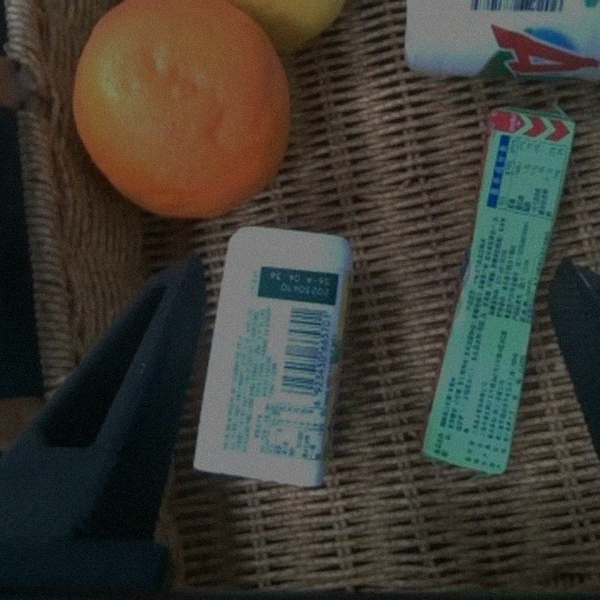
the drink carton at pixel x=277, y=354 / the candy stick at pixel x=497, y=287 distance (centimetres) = 7.9
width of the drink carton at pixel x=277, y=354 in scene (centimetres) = 4.0
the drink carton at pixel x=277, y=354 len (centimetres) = 7.8
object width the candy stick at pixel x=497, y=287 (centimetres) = 2.6
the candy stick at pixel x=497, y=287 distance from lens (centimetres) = 18.8
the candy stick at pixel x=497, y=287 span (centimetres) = 12.7
